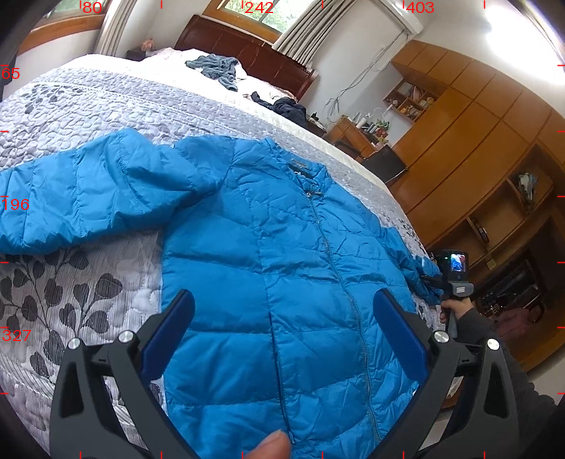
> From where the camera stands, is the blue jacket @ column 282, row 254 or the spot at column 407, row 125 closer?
Comparing how far the blue jacket @ column 282, row 254 and the spot at column 407, row 125 are from the camera, the nearer is the blue jacket @ column 282, row 254.
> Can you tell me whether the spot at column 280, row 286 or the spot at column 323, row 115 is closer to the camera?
Comparing the spot at column 280, row 286 and the spot at column 323, row 115, the smaller distance from the camera belongs to the spot at column 280, row 286.
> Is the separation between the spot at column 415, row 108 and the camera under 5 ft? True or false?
false
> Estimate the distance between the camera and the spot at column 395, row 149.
The spot at column 395, row 149 sits 6.3 ft from the camera.
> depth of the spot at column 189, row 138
The camera sees the spot at column 189, row 138 at a depth of 0.9 ft.
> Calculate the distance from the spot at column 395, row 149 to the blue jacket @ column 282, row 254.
The estimated distance from the blue jacket @ column 282, row 254 to the spot at column 395, row 149 is 7.3 ft.
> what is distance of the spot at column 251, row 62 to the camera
The distance between the lens and the spot at column 251, row 62 is 7.0 ft.
